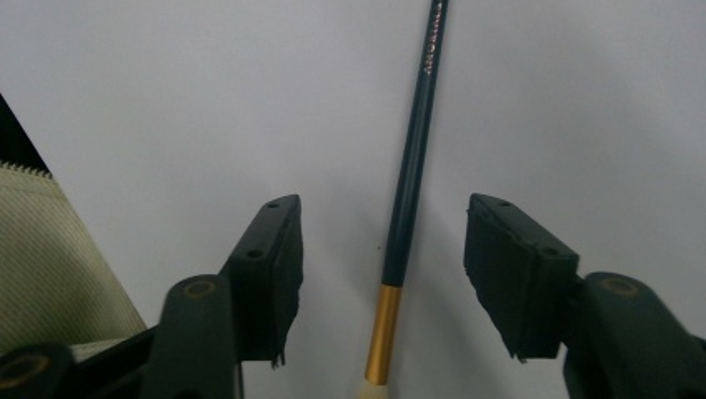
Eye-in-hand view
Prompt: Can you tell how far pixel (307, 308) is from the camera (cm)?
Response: 13.4cm

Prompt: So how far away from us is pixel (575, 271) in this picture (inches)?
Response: 2.6in

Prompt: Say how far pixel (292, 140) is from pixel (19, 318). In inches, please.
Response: 5.7in

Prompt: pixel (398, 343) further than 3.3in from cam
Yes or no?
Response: Yes

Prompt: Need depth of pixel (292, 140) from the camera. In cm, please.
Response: 13.3cm

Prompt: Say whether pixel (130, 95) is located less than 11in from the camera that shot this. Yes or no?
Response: Yes

